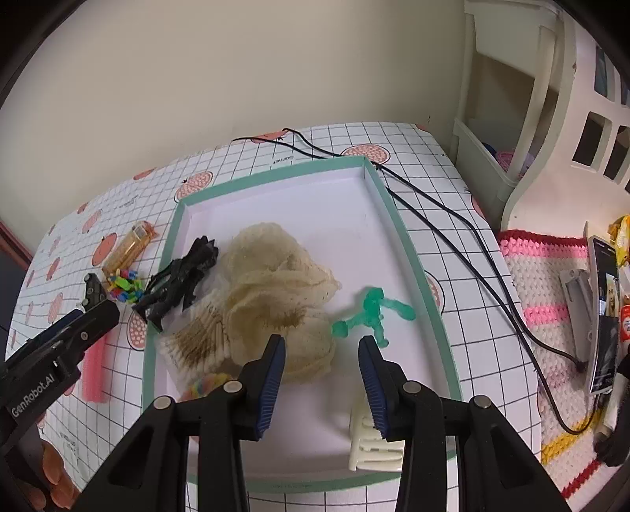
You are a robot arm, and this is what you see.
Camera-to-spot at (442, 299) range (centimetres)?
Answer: 18.6cm
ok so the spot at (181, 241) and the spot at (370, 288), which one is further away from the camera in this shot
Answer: the spot at (181, 241)
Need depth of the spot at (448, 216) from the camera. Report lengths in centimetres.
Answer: 22.9cm
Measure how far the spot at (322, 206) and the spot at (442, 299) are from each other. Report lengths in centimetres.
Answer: 15.2cm
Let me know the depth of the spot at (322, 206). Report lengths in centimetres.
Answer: 25.0cm
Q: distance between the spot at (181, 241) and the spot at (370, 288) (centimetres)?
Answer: 21.3cm
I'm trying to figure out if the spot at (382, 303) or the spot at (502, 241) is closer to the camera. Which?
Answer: the spot at (382, 303)
